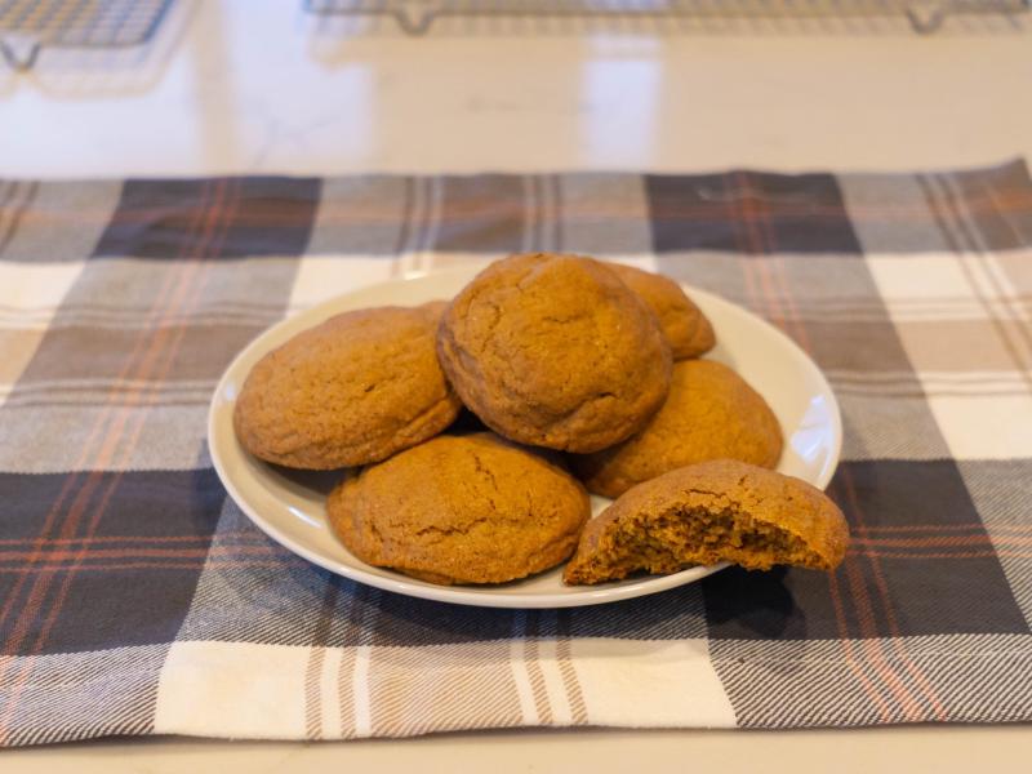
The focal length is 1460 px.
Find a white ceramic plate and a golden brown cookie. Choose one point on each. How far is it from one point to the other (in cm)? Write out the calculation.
White ceramic plate: at (306, 490), depth ≈ 48.3 cm
Golden brown cookie: at (712, 524), depth ≈ 42.2 cm
Offset across the image ≈ 12.6 cm
Depth offset = 48.3 − 42.2 = 6.1 cm
Distance = √(offset across the image² + depth offset²) = √(12.6² + 6.1²) = 14.0 cm
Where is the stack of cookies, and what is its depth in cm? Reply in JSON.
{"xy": [538, 434], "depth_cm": 45.1}
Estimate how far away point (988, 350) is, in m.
0.593
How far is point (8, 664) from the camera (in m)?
0.444
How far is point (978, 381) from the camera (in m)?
0.573
